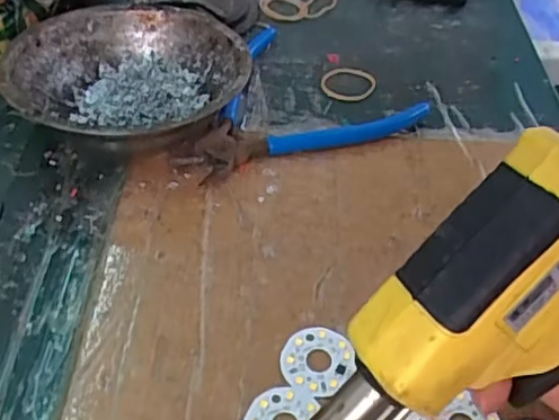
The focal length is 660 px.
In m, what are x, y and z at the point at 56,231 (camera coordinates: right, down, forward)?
(-0.107, 0.010, 0.329)

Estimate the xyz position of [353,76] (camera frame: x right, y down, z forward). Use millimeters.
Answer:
(48, -87, 422)

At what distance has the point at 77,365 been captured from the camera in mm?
277

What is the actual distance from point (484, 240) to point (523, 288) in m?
0.01

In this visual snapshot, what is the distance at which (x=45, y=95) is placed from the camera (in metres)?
0.38

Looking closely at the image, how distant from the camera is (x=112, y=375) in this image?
27.4 centimetres

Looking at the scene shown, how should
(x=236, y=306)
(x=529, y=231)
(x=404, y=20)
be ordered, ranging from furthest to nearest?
1. (x=404, y=20)
2. (x=236, y=306)
3. (x=529, y=231)

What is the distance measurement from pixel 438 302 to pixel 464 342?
1.2 centimetres

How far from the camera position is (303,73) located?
42.3 cm

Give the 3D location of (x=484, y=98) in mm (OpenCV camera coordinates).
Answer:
(133, -72, 415)

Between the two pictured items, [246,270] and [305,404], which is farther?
[246,270]

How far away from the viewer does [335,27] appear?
1.519 feet

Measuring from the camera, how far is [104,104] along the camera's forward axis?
381 mm

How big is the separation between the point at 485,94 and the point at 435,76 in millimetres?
35

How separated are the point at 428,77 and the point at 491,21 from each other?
0.10 metres

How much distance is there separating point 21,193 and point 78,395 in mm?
123

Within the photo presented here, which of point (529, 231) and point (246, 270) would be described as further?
point (246, 270)

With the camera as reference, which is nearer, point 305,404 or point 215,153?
point 305,404

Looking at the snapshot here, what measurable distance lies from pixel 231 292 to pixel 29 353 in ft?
0.28

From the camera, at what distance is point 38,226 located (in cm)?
33.0

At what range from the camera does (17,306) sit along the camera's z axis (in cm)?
30.0

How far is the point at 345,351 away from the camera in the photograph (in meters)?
0.28

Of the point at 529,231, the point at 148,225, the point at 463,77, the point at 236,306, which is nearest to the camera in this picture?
the point at 529,231
